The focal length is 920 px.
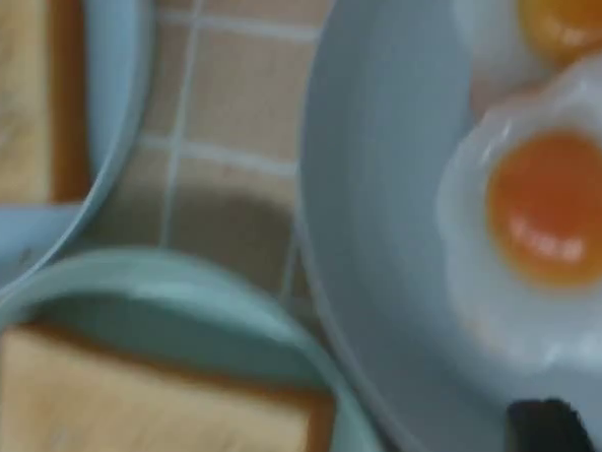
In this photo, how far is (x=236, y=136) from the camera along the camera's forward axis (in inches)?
11.41

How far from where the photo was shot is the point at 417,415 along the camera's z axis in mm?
245

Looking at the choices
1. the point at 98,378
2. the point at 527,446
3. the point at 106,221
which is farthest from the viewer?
the point at 106,221

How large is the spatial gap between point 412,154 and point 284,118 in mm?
45

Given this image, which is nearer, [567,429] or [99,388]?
[567,429]

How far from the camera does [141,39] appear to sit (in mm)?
287

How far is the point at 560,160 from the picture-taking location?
0.736 feet

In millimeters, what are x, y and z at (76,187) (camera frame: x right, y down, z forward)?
(-74, -13, 308)

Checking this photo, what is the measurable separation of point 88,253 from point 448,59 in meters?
0.143

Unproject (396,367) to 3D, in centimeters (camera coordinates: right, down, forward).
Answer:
(2.6, 3.9, 25.2)

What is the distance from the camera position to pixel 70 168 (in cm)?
30.7

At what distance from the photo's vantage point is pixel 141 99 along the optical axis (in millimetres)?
297

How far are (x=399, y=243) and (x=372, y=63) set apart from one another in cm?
5.1

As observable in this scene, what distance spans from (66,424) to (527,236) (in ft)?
0.527

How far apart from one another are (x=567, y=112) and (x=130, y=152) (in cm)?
14.8

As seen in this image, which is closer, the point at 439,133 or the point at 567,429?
the point at 567,429

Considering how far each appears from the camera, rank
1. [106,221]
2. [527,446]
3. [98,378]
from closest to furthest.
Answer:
[527,446] < [98,378] < [106,221]

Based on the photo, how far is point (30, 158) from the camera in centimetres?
30.6

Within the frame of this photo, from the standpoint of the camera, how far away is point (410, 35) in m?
0.255

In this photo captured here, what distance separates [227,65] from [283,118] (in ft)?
0.088

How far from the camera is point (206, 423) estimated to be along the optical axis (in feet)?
0.892

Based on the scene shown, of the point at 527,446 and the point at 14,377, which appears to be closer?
the point at 527,446

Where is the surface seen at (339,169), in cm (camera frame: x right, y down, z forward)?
(1.1, -1.6, 26.1)
